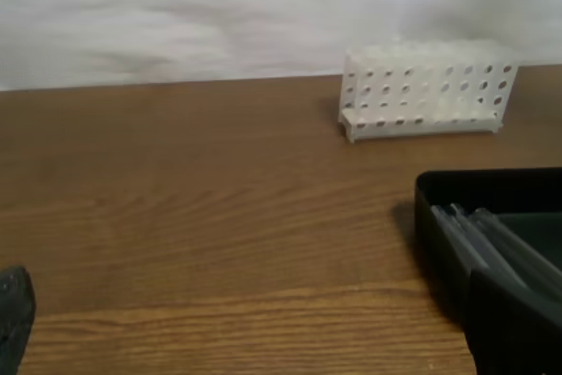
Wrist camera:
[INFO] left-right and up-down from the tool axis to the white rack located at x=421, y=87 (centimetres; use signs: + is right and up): 16.3, -9.2
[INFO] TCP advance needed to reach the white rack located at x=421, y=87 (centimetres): 37.7
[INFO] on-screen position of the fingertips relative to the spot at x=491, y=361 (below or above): above
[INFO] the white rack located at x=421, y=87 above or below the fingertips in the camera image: above
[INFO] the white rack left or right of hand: right
